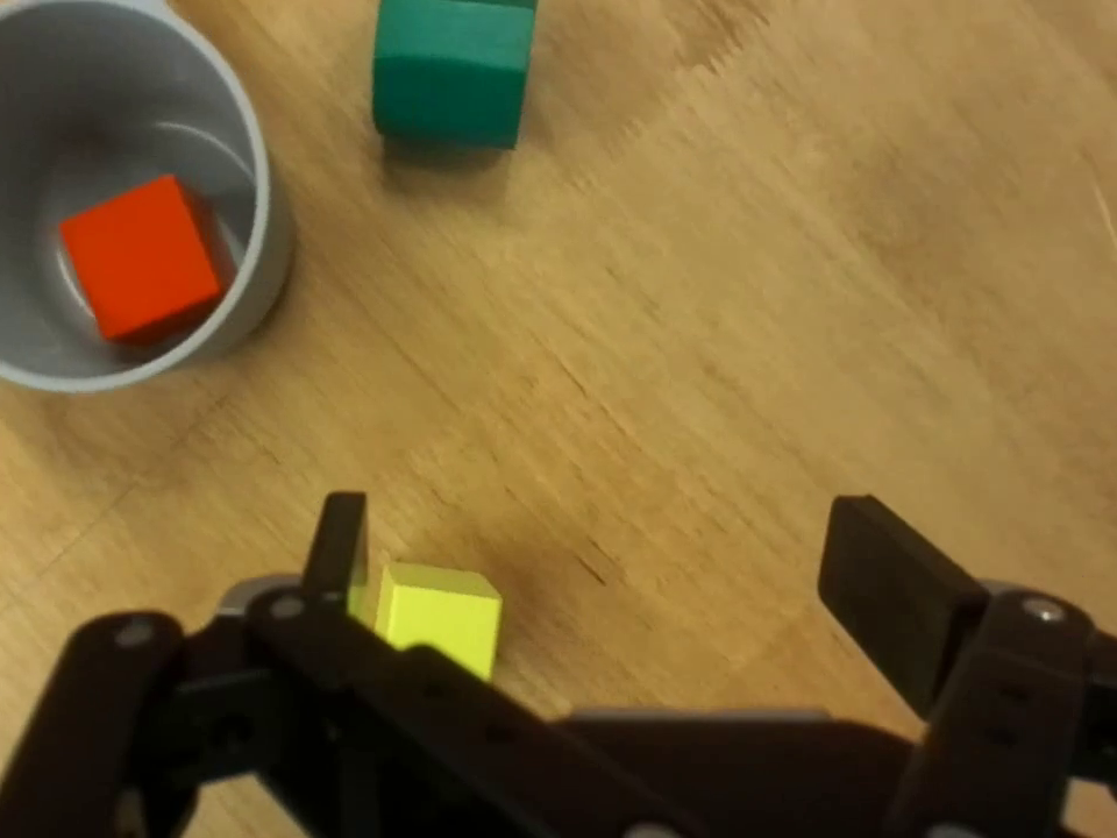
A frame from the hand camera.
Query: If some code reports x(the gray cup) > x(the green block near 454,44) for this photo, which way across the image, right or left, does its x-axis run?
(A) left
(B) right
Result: A
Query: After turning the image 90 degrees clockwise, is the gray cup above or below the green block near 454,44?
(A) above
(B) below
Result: A
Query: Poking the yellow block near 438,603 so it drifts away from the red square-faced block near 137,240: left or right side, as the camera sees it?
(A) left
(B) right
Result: A
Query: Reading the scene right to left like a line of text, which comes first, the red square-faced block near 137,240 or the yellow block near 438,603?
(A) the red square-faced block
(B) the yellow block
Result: B
